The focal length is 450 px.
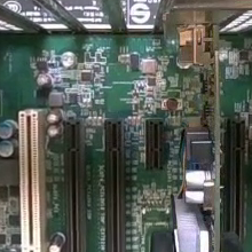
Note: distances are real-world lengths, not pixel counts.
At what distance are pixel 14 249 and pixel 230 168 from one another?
118 millimetres

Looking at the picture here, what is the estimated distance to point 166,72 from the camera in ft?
0.751

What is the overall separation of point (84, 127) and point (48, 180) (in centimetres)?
3.3

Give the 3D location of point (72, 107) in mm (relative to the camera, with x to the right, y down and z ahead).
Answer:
(-27, -10, 232)

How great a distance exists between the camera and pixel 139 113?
23.1 cm

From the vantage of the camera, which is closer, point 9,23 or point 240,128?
point 9,23

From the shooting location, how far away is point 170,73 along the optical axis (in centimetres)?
22.9

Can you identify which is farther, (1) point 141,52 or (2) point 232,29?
(1) point 141,52

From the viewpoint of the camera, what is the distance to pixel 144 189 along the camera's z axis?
235 millimetres

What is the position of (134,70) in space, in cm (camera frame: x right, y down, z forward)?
(0.5, -2.8, 22.8)

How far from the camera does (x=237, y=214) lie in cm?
23.2

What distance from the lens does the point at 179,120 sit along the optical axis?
231 mm

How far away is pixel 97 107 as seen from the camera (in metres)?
0.231

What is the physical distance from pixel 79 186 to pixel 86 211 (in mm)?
14

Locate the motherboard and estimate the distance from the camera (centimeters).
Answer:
(139, 90), 23.0 centimeters

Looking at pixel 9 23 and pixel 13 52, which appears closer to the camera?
pixel 9 23

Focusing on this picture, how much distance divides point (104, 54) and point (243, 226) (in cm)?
11.4

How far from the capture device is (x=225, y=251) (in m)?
0.130
